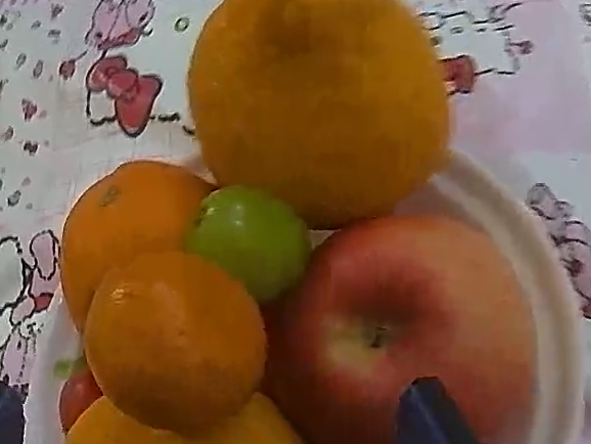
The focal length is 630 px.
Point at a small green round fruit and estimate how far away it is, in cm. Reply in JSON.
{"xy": [242, 230], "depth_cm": 16.8}
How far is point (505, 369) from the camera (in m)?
0.15
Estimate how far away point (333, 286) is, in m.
0.17
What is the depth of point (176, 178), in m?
0.20
